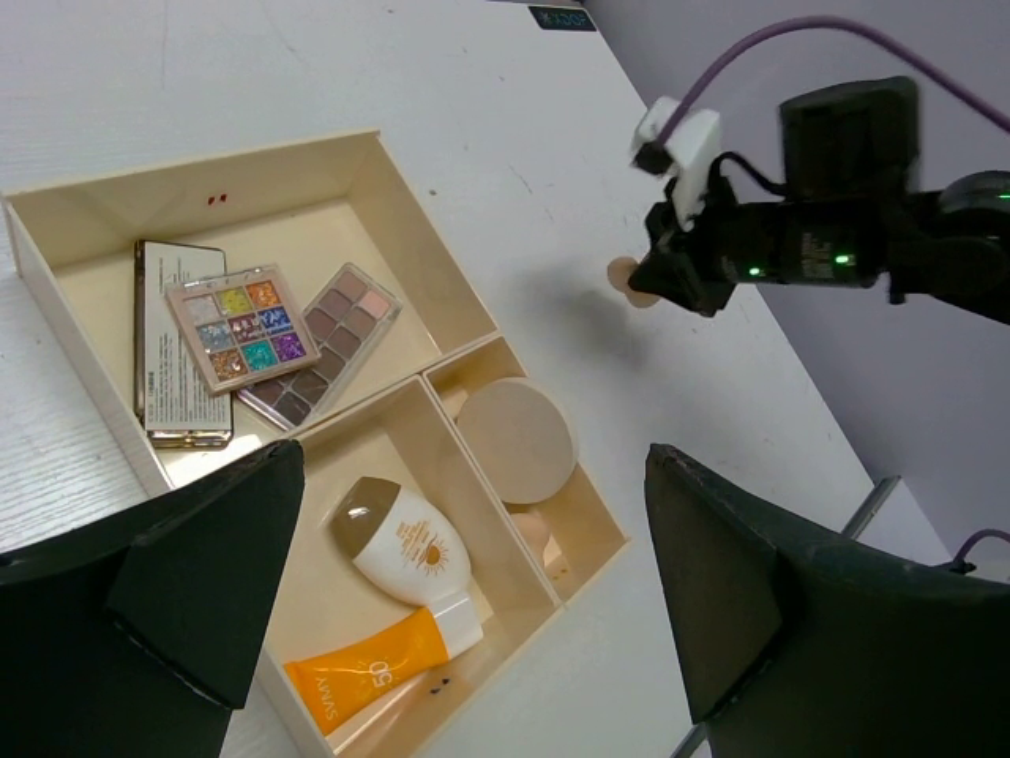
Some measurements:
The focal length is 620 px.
In this photo, the way the brownish palette near (333, 340) must go, left or right, to reach the round cream puff is right.
Looking at the image, the orange tube is positioned relative to the round cream puff in this vertical direction: down.
Along the image's vertical axis, the multicoloured palette near (242, 324) is displaced from the orange tube in this direction: up.
